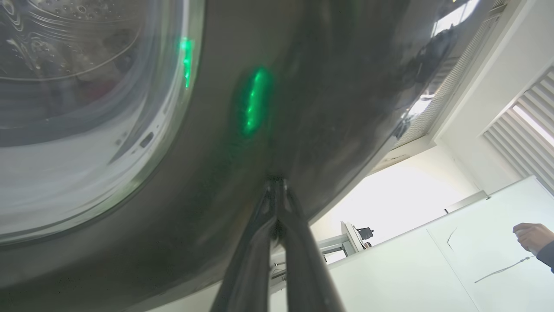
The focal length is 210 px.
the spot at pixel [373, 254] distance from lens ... 114.1 cm
